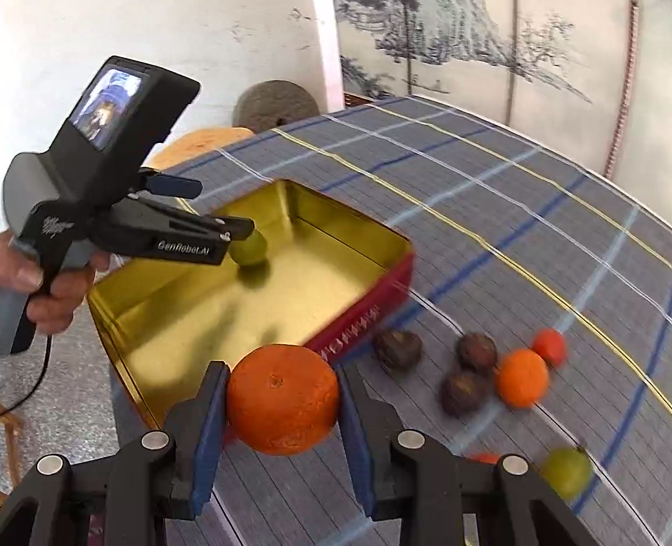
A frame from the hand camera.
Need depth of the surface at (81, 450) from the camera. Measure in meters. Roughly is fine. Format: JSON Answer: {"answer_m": 0.72}
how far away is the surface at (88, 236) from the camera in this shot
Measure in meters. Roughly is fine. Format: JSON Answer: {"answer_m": 0.15}
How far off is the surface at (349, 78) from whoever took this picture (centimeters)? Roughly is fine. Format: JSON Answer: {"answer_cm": 168}
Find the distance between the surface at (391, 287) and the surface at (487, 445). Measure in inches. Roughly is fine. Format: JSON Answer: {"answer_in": 6}
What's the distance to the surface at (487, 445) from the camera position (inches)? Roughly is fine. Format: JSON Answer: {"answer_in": 8}
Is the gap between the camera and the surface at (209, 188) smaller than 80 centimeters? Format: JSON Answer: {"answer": true}
